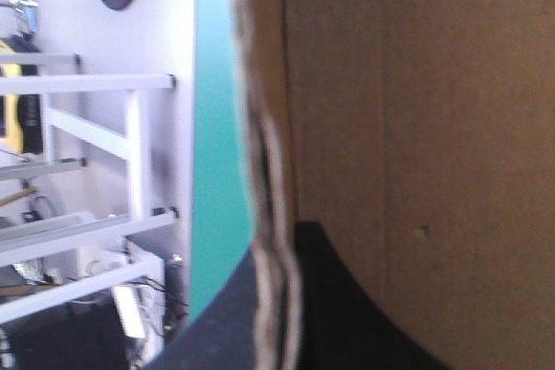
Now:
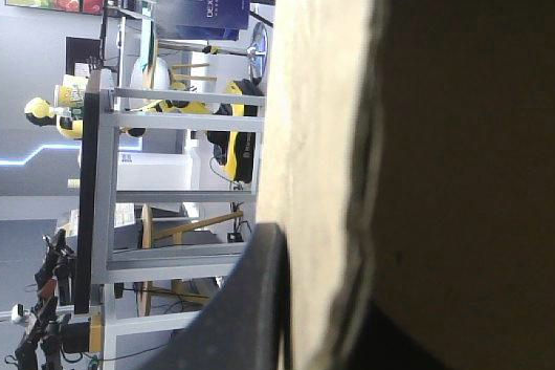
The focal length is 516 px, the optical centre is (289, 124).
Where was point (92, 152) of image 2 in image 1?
out of view
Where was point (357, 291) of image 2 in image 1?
on the gripper
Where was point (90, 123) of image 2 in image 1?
out of view
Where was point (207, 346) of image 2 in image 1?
on the gripper
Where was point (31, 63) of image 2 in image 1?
out of view
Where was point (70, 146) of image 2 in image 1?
out of view
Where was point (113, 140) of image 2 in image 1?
out of view
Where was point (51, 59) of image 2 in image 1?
out of view
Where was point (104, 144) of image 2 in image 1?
out of view
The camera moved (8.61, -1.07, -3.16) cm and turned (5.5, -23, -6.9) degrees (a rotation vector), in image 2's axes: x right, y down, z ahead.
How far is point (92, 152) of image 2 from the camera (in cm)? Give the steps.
Match in image 1: out of view, so can't triangulate
Depth ≈ 210.8 cm
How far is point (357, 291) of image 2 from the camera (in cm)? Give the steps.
Match in image 1: it moves with the camera, so can't triangulate
Depth ≈ 8.5 cm
